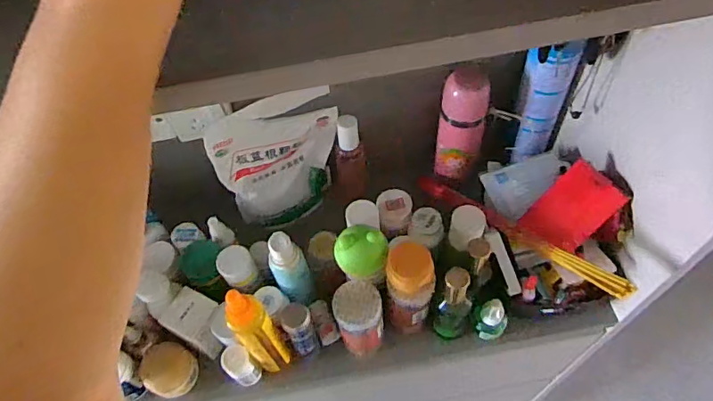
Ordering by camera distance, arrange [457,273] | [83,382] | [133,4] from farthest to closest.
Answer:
[457,273], [83,382], [133,4]

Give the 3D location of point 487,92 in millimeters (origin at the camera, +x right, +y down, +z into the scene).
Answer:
(180, -148, 680)

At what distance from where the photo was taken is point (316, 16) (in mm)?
661

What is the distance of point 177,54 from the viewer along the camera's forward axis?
0.62 metres

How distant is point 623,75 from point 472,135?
0.21 meters

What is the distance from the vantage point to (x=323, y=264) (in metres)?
0.66

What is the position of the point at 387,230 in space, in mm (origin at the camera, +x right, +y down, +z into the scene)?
(42, 40, 672)

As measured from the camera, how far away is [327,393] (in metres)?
0.73

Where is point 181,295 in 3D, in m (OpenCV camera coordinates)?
(-0.230, 0.125, 0.655)

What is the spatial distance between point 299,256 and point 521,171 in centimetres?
33.6

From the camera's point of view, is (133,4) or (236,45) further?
(236,45)

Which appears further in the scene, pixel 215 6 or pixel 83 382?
pixel 215 6

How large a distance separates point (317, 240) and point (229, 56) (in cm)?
26.8

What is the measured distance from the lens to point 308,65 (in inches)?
27.18

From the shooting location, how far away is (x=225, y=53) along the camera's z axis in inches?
25.61

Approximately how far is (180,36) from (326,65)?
0.638ft

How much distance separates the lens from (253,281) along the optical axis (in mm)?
701

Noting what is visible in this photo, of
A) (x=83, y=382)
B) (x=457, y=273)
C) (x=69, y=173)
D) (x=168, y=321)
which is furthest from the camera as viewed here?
(x=168, y=321)

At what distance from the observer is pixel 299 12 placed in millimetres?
654

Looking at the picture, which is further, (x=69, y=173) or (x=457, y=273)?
(x=457, y=273)

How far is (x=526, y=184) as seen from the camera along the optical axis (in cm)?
70.4

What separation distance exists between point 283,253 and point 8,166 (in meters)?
0.41

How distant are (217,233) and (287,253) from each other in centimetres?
14.9
